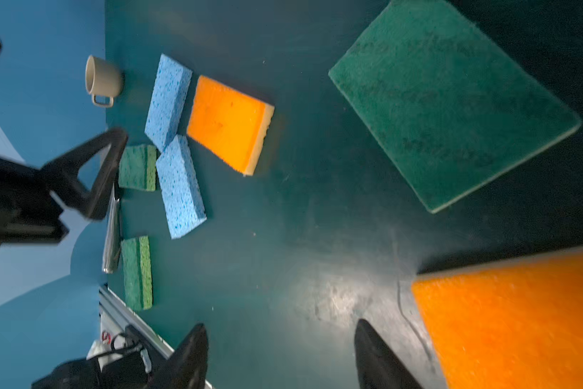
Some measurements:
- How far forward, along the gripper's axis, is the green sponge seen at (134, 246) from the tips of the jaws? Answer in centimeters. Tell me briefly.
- Estimated 29 centimeters.
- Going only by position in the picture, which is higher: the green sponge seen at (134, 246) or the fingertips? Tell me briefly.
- The green sponge seen at (134, 246) is higher in the picture.
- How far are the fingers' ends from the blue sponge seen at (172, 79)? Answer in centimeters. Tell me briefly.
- Around 36 centimeters, I'd say.
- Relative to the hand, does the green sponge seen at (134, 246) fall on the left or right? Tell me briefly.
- It's left for the green sponge seen at (134, 246).
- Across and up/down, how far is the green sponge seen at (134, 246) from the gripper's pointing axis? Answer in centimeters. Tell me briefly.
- Move 25 centimeters left and 17 centimeters down.
